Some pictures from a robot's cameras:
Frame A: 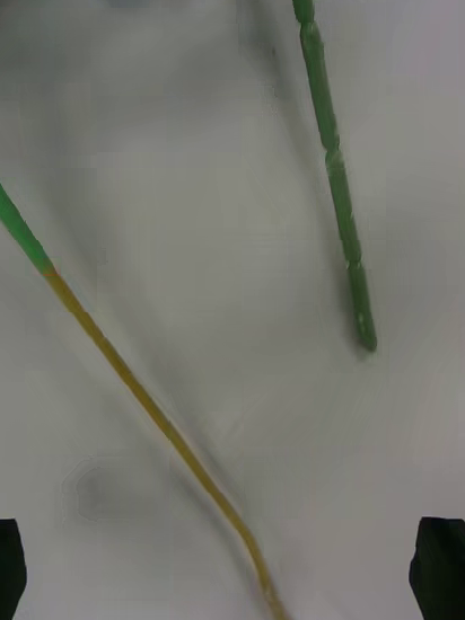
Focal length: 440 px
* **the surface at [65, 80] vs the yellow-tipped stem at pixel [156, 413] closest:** The surface at [65, 80].
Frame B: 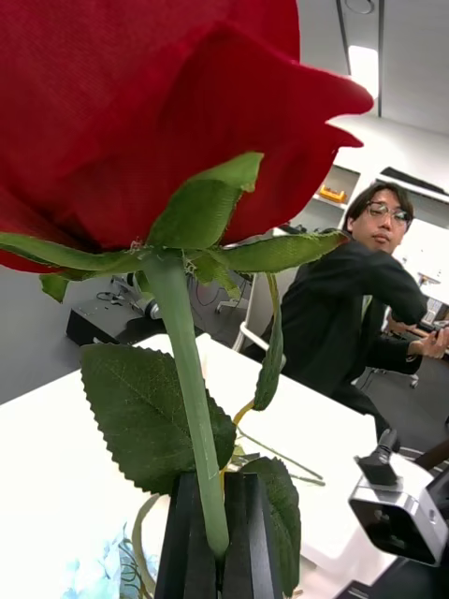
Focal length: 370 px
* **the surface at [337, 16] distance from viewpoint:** 3.132 m.
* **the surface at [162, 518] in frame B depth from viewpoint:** 0.469 m.
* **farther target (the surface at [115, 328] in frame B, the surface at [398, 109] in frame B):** The surface at [398, 109] in frame B.
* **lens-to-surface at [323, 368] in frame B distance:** 1.060 m.
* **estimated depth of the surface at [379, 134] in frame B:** 4.796 m.
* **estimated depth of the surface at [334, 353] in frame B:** 1.055 m.
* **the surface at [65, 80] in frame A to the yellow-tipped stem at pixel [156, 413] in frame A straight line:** 0.096 m.
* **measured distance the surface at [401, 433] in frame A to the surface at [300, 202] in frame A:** 0.090 m.
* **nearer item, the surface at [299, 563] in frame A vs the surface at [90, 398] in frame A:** The surface at [90, 398] in frame A.
